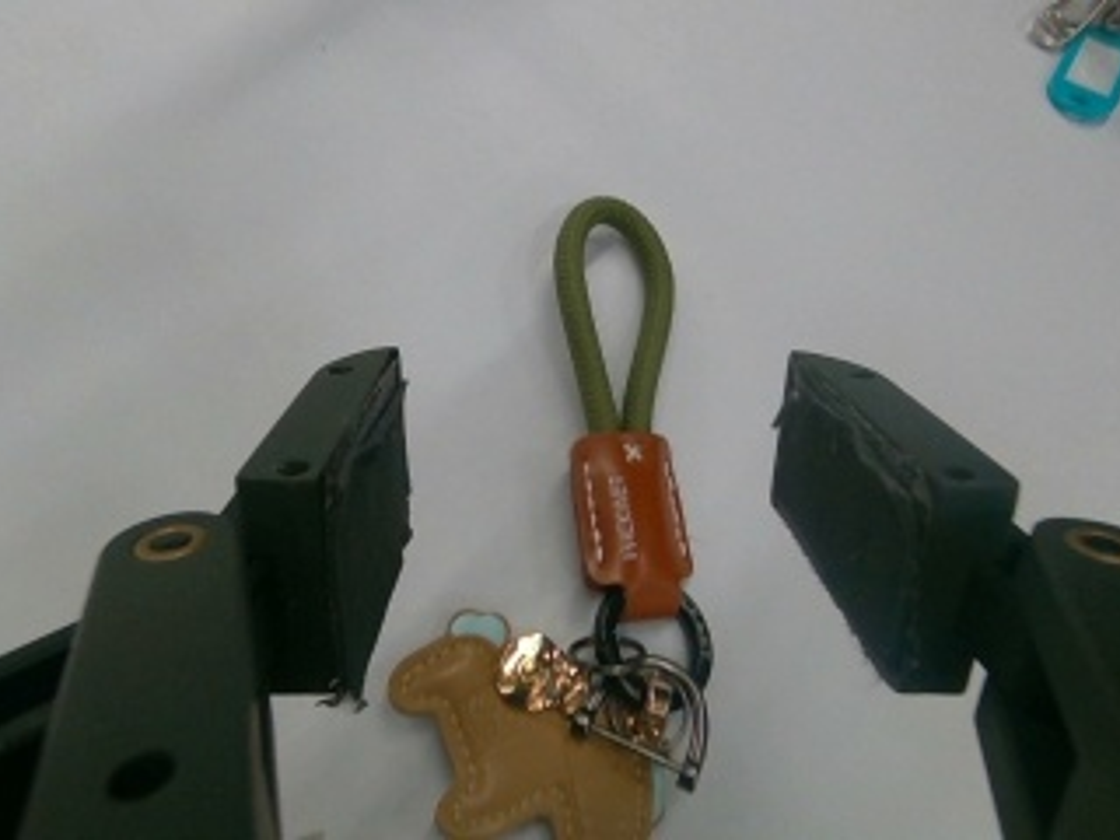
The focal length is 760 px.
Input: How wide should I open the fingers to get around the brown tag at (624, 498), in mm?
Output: 22 millimeters.
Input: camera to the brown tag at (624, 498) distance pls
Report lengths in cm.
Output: 16.0 centimeters.
